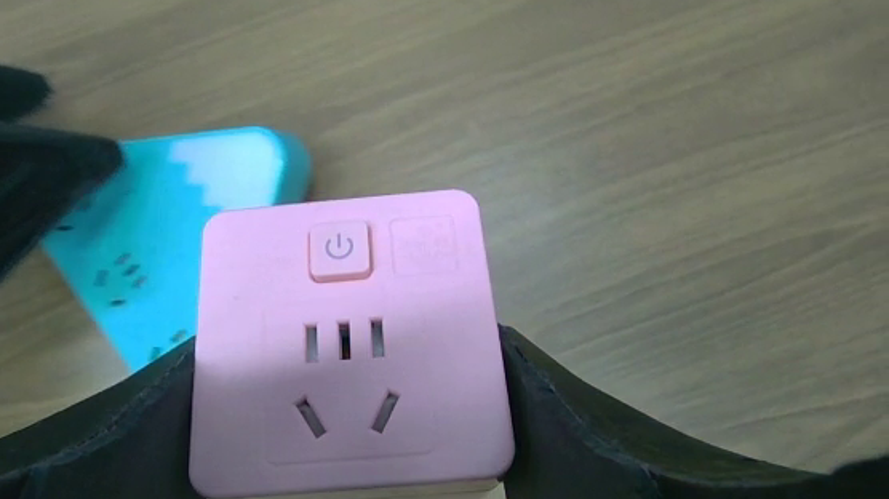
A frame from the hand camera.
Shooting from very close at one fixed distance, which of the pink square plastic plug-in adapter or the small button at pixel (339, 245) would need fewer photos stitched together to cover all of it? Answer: The small button
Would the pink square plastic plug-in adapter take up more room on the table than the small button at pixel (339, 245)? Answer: Yes
